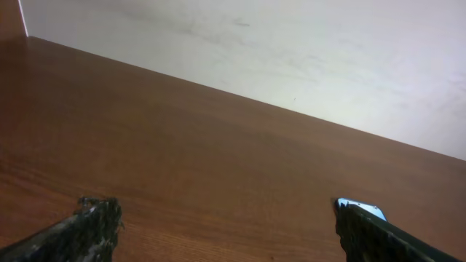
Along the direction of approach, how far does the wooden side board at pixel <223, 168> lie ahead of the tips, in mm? 237 mm from the fingertips.
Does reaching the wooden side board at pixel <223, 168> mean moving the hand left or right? For the wooden side board at pixel <223, 168>, it's left.
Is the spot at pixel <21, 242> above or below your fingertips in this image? In the image, the spot at pixel <21, 242> is below the fingertips.
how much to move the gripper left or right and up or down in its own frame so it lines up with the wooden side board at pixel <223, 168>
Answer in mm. To center the wooden side board at pixel <223, 168> on the tool axis, the gripper moves 15 mm left and 144 mm down.
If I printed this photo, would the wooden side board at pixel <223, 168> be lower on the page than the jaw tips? No.
